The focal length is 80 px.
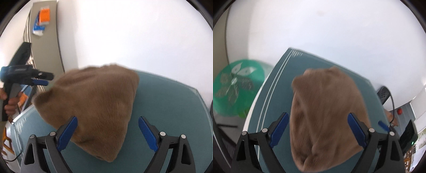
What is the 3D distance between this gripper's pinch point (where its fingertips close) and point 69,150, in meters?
0.193

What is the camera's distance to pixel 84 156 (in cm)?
17.5

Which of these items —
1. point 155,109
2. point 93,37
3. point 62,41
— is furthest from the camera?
point 62,41

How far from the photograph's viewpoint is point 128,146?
0.192 m

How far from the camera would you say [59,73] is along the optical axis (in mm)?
1168

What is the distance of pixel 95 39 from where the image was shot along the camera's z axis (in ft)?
1.976

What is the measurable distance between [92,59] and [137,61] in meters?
0.426

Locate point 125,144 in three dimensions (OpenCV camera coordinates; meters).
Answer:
(0.054, 0.156, 0.199)

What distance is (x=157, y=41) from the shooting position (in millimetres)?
370

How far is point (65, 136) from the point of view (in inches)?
2.77

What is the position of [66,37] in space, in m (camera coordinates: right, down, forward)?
(-0.502, -0.668, 0.756)

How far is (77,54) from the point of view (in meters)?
0.819

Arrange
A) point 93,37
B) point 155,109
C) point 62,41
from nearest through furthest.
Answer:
1. point 155,109
2. point 93,37
3. point 62,41

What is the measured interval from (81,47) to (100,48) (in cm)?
24.8

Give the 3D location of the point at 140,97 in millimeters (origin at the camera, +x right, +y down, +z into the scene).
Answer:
(159, 31, 368)

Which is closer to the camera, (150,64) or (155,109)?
(155,109)

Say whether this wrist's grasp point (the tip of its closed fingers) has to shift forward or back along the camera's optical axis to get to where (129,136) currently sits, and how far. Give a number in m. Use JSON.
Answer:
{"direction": "forward", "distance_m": 0.089}

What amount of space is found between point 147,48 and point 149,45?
0.028m

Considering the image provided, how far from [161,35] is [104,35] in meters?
0.416

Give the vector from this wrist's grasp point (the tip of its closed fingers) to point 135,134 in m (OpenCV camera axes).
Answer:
(0.087, 0.099, 0.091)

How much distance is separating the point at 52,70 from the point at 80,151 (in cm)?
124.7

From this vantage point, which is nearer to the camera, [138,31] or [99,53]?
[138,31]

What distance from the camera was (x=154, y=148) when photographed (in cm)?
5.7

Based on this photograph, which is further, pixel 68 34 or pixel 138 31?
pixel 68 34

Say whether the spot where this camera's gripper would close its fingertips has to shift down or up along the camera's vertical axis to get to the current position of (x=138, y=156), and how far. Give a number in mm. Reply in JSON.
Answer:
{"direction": "down", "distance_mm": 144}

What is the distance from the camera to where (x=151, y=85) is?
45.0cm

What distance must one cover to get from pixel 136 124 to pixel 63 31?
3.847ft
